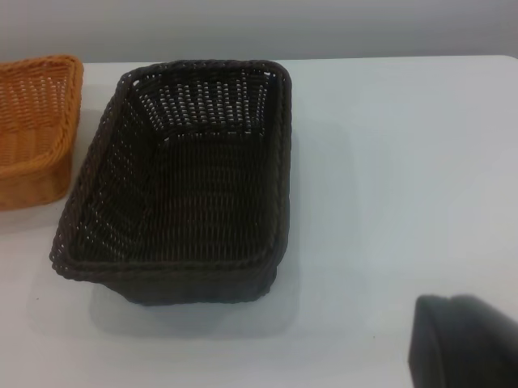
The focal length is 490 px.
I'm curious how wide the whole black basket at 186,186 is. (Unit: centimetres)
18.9 centimetres
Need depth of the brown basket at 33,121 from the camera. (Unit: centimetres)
61.3 centimetres
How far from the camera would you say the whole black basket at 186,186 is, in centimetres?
54.7 centimetres
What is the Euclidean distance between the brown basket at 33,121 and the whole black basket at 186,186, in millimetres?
223 millimetres
